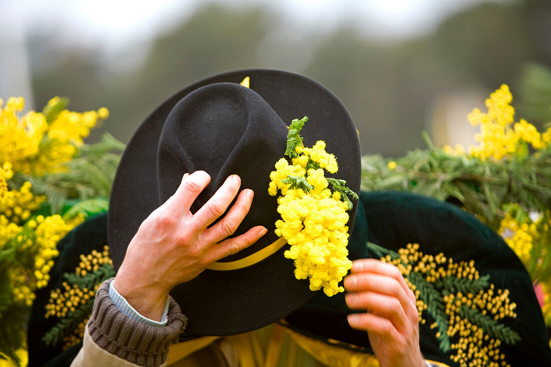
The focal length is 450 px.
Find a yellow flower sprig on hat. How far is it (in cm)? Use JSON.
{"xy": [312, 212], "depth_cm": 44.8}
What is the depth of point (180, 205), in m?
0.477
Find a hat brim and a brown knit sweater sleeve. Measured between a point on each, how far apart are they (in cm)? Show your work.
Hat brim: pixel (260, 278), depth: about 54.9 cm
Brown knit sweater sleeve: pixel (132, 332), depth: about 51.6 cm
Offset in the image plane: about 15.4 cm
Depth offset = 54.9 - 51.6 = 3.3 cm
Total distance = sqrt(offset in the image plane^2 + depth offset^2) = sqrt(15.4^2 + 3.3^2) = 15.7 cm
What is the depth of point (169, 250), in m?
0.492
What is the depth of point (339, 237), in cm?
45.0
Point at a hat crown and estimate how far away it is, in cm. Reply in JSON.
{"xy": [223, 148], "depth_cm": 50.7}
